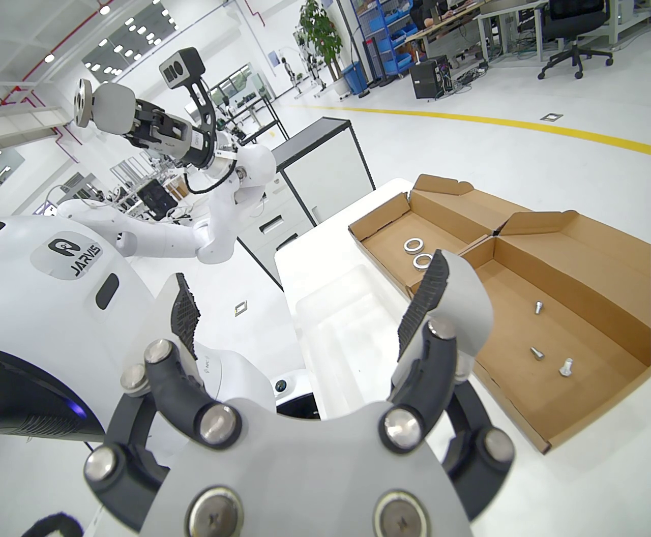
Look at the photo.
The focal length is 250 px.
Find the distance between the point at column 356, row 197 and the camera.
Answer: About 4.2 ft
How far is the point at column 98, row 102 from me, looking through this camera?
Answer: About 0.9 ft
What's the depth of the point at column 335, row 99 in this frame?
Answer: About 16.6 ft
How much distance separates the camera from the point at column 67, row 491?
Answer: About 5.0 ft
